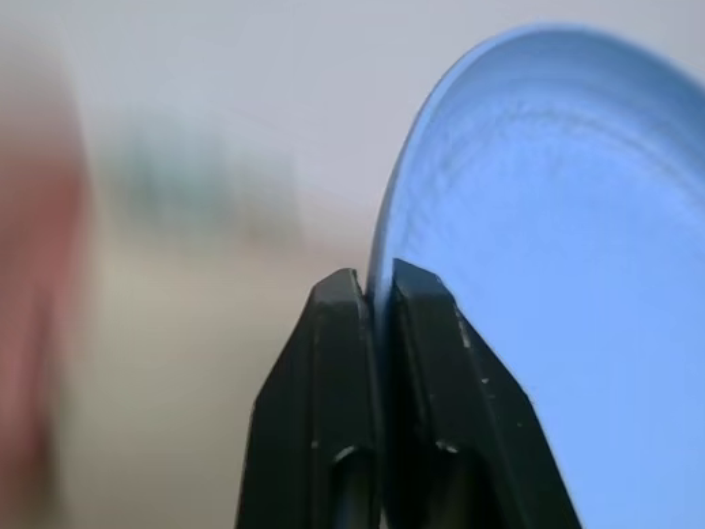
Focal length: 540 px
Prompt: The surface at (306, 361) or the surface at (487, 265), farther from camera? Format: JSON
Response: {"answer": "surface at (487, 265)"}

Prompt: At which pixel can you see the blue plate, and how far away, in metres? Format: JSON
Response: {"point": [595, 306], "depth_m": 0.150}

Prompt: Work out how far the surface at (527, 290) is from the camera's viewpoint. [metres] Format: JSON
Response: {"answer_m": 0.138}

